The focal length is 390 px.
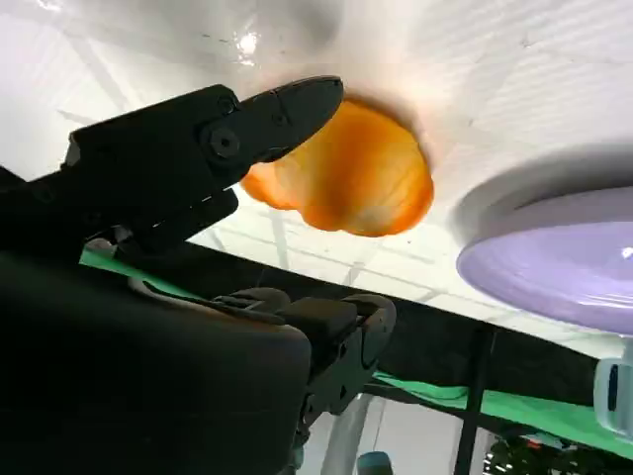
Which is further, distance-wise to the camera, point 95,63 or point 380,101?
point 95,63

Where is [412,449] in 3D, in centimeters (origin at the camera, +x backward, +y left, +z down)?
(-202.3, -50.5, 110.0)

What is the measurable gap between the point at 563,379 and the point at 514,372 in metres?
0.091

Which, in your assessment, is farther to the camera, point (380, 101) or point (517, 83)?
point (380, 101)

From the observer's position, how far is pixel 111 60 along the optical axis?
0.622 ft

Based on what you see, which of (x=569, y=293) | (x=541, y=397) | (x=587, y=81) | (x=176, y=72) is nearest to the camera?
(x=587, y=81)

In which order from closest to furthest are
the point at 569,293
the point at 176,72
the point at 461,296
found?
the point at 176,72, the point at 569,293, the point at 461,296

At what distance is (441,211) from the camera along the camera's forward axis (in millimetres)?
241

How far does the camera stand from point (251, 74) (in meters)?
0.170

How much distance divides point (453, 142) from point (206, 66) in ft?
0.382

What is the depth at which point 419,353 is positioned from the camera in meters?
0.747

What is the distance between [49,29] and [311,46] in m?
0.130

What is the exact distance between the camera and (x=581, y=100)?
13.2 cm

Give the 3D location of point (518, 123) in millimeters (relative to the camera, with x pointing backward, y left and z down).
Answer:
(-151, -79, -46)

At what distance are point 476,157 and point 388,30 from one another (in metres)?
0.079

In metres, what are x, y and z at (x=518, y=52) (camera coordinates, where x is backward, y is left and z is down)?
(-0.122, -0.064, -0.060)

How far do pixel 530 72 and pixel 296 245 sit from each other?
1.018 ft

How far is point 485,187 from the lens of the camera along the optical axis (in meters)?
0.202

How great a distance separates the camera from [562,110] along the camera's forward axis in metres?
0.139

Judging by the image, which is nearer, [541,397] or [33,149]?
[33,149]

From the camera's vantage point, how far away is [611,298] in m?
0.267

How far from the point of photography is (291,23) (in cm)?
13.7

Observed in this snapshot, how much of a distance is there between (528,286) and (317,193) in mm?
201
